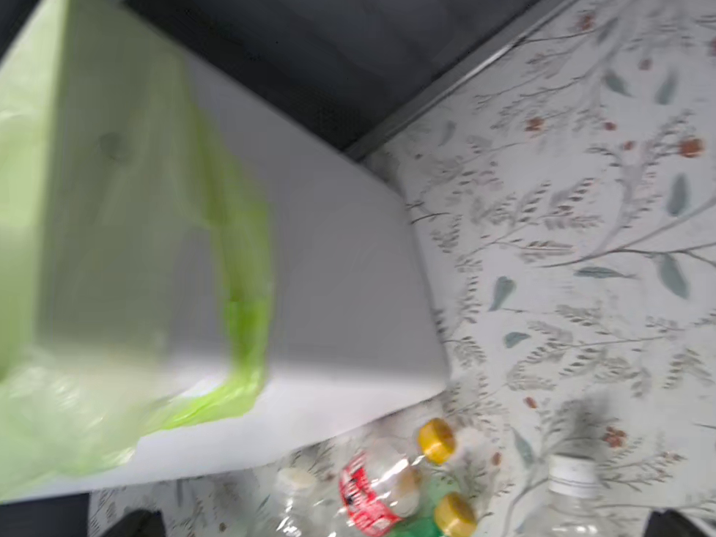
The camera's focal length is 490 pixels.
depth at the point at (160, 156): 26.7cm
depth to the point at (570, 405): 35.5cm
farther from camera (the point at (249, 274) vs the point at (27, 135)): the point at (27, 135)
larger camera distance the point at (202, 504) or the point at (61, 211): the point at (202, 504)
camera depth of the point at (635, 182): 35.3cm
